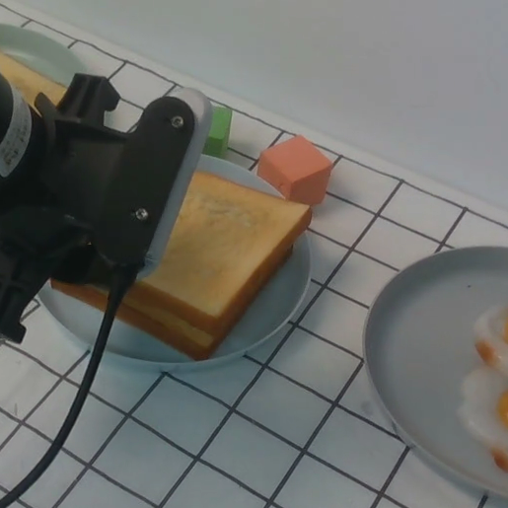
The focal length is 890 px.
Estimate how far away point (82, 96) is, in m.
0.456
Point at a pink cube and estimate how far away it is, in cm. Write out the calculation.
Position in the image: (297, 166)
Endpoints: (270, 147), (325, 193)
Size in pixels = sqrt((325 - 270)**2 + (193 - 147)**2) = 72 px
Real size ~ 5.0 cm
Distance = focal length * real size / size in pixels = 890 * 5.0 / 72 = 61.8 cm
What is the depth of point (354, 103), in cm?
66.1
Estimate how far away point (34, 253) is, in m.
0.437
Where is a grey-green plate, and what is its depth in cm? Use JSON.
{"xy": [51, 60], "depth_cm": 71.1}
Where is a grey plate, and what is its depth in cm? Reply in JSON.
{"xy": [433, 302], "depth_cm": 58.6}
